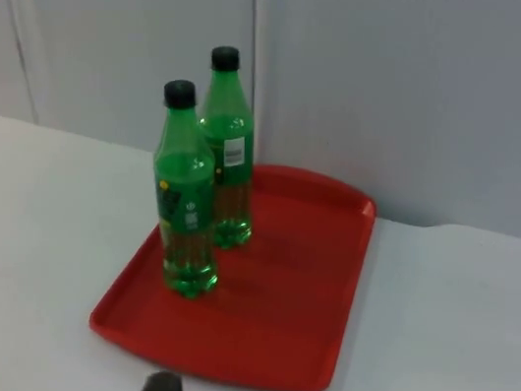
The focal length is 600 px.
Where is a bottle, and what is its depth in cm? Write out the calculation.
Pixel: (183, 159)
Edges: (157, 189), (214, 187)
Size in the image = √((214 − 157)² + (189 − 187)²) = 57 px
Actual size ≈ 5.7 cm
Depth = focal length × actual size / size in the image = 600 × 5.7 / 57 = 60.0 cm
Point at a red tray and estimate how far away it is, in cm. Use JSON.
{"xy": [266, 331], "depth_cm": 62.7}
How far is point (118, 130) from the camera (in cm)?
95.3
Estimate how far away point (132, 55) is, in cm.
85.9
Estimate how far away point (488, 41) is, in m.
0.637
